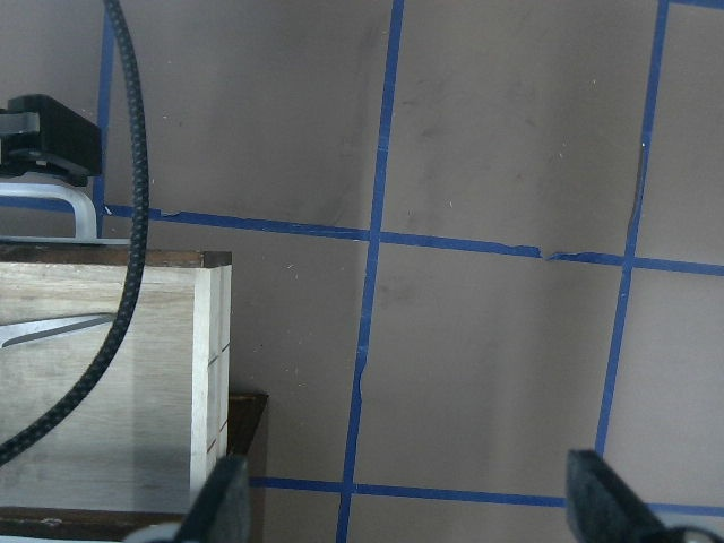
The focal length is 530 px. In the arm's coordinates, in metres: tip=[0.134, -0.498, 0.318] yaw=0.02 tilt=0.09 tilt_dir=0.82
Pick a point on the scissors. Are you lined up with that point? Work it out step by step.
Scissors: at (16, 333)
Going straight down, the gripper lands at: (359, 323)
Gap right in the image ≈ -0.232 m
Gap up in the image ≈ 0.017 m
Image right, in the arm's axes = (cos(yaw), sin(yaw)) = (cos(0.02), sin(0.02)) = (1.000, 0.020)
Image up, in the arm's axes = (-sin(yaw), cos(yaw)) = (-0.020, 1.000)
Move = gap right × image right + gap up × image up = -0.232 × (1.000, 0.020) + 0.017 × (-0.020, 1.000) = (-0.232, 0.012) m
Goal = tip + move = (0.134, -0.498) + (-0.232, 0.012) = (-0.098, -0.486) m
Distance to move = √((-0.232)² + 0.012²) = 0.232 m
Lined up (within 0.02 m)? 0.232 ≥ 0.02, so no
